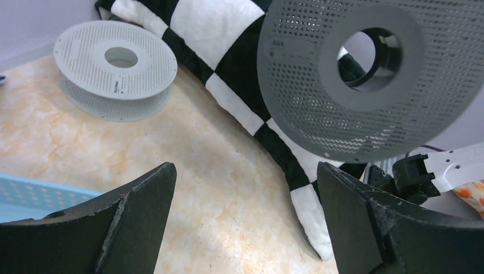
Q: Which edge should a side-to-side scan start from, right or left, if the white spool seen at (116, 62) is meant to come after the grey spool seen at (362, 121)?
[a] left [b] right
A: [b]
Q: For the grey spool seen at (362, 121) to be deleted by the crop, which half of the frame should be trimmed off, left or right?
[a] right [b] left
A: [a]
